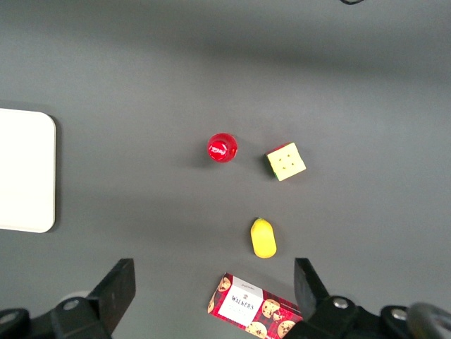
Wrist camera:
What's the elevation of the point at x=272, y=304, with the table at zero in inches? 1.8 inches.
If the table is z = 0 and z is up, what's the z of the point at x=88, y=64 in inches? 0.0 inches.
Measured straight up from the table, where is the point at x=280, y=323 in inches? 1.9 inches.
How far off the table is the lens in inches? 21.7 inches.
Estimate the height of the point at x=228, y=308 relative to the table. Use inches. 1.9 inches.
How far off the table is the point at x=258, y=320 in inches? 1.9 inches.
